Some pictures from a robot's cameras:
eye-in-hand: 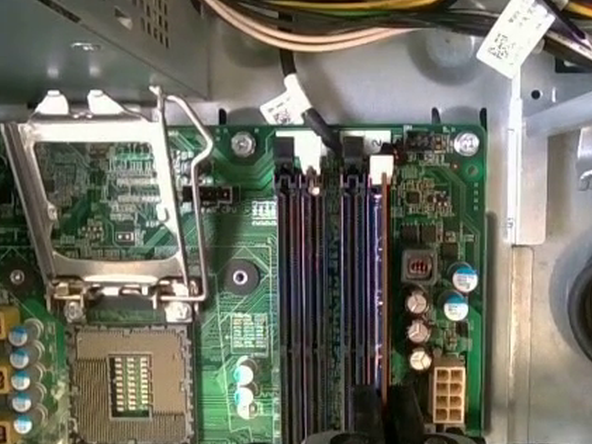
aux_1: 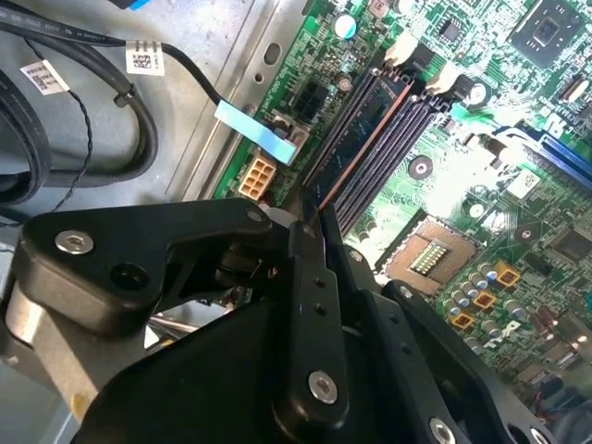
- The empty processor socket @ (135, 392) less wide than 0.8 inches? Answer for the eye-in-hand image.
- No
